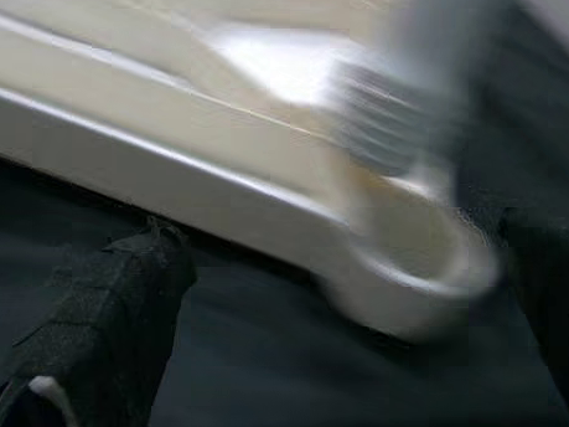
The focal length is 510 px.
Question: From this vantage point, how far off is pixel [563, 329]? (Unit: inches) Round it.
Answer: Approximately 3 in.

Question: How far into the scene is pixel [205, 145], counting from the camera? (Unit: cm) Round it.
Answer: 18 cm from the camera.

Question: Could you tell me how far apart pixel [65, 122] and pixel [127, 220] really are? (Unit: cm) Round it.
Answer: Best guess: 4 cm.

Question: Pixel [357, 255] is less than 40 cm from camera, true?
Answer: yes

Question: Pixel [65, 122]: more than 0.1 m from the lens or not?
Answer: yes

